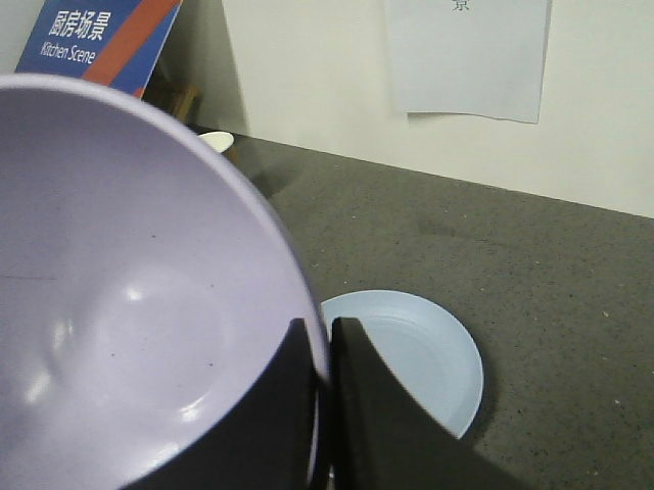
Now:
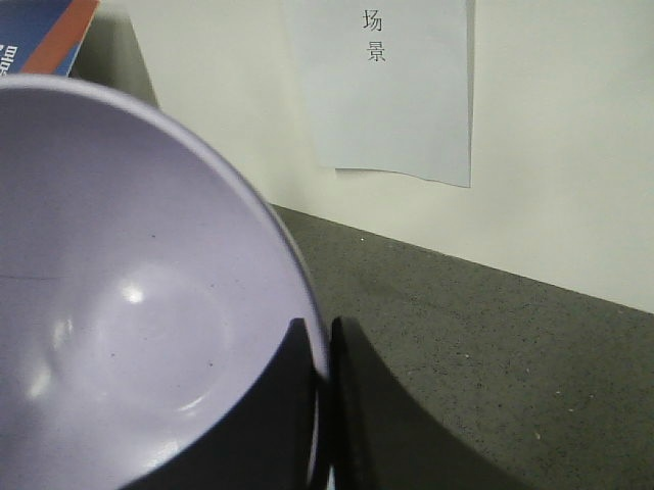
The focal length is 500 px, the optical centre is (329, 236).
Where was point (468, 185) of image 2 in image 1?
[536, 121]
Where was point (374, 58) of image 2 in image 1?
[459, 8]
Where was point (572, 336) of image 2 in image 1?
[629, 246]
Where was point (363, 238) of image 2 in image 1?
[428, 181]
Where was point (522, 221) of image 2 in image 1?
[584, 151]
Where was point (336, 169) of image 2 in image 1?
[410, 115]
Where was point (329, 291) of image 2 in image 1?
[406, 219]
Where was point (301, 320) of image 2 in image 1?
on the gripper
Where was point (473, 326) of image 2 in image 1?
[540, 241]
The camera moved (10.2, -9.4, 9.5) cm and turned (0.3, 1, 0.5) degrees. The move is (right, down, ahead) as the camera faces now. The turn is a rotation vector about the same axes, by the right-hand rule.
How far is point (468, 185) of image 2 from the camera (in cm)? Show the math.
In image 1: (536, 121)
Lens distortion: small
Corrected for the turn = (536, 121) rotated by (-0.3, -1, -0.5) degrees = (525, 123)
Shift in y = 123 - 185 = -62 px
Pixels from centre = 123 - 236 = -113 px
Depth = (focal length × move down - pixels from centre × move ahead) / shift = (500 × (-9.4) - (-113) × 9.5) / (-62) = (-4700 - (-1073.5)) / (-62) = -3626.5 / (-62) = 58.5 cm
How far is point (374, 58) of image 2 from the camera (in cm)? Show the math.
In image 1: (459, 8)
Lens distortion: small
Corrected for the turn = (459, 8) rotated by (-0.3, -1, -0.5) degrees = (447, 11)
Shift in x = 447 - 374 = 73 px
Pixels from centre = 447 - 329 = 118 px
Depth = (focal length × move right - pixels from centre × move ahead) / shift = (500 × 10.2 - 118 × 9.5) / 73 = (5100 - 1121) / 73 = 3979 / 73 = 54.5 cm
